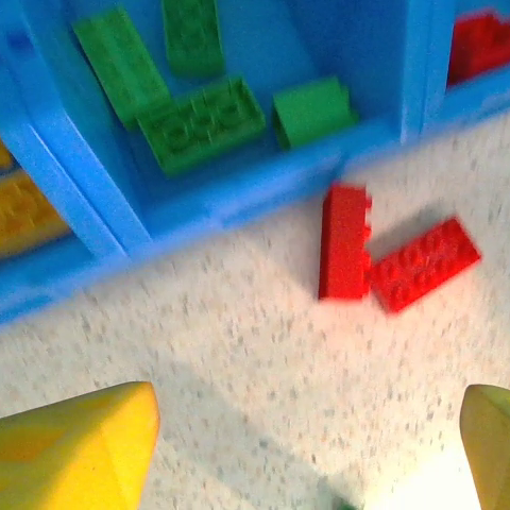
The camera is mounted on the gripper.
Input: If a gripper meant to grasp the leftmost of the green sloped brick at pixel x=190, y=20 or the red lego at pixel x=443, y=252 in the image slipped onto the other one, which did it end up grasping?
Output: The red lego
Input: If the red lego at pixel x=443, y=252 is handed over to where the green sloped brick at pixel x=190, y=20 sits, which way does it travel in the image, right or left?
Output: Left
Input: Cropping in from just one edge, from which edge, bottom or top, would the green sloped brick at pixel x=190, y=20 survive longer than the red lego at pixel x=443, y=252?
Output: Bottom
